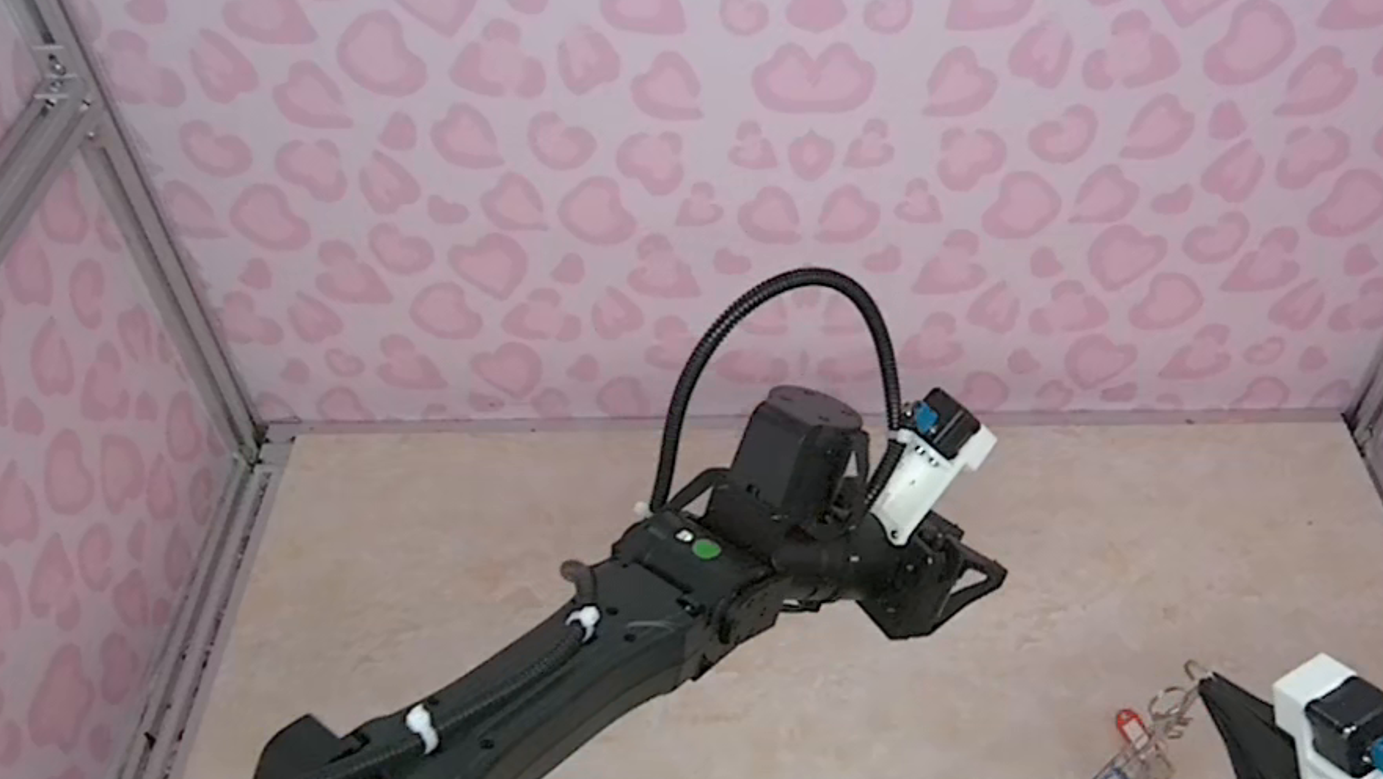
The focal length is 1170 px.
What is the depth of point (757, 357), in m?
1.201
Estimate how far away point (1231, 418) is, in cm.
125.2
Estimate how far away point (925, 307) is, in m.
1.154
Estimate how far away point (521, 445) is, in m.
1.222
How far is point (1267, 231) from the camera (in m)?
1.089
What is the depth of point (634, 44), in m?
0.956
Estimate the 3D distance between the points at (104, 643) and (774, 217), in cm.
70.3
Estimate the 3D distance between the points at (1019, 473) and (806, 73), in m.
0.449
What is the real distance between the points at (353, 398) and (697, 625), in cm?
76.9
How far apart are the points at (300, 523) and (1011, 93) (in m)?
0.783
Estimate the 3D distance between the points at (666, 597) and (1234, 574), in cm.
71.6
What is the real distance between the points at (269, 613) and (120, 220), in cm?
36.9
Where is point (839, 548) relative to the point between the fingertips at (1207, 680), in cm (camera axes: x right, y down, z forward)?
-20.0, -7.2, 5.5
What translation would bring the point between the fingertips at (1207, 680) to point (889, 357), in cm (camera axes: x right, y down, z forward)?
-17.2, -18.5, 3.8
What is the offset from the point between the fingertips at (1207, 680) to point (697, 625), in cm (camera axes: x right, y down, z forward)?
-28.0, -3.5, -5.6
